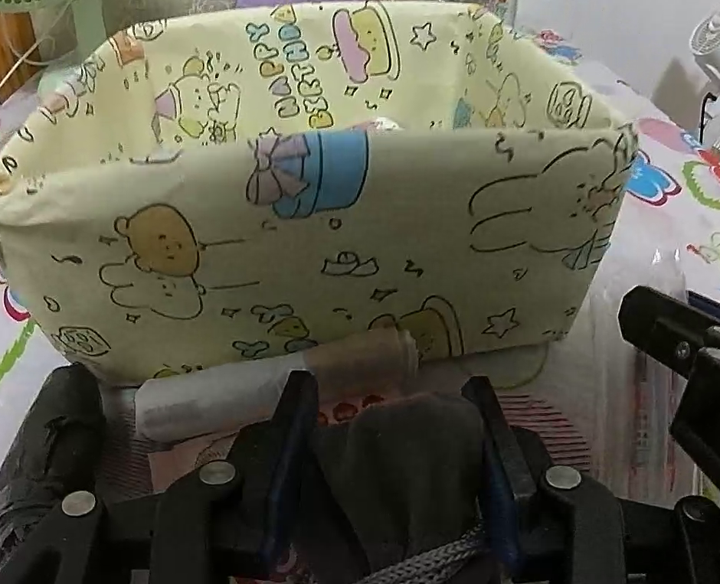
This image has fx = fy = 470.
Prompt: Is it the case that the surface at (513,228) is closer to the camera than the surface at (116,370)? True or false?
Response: True

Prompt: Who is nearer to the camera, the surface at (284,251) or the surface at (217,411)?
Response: The surface at (284,251)

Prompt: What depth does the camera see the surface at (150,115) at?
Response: 22.1 cm

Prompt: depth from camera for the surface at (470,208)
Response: 11.8 cm

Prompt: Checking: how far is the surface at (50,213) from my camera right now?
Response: 9.8 cm

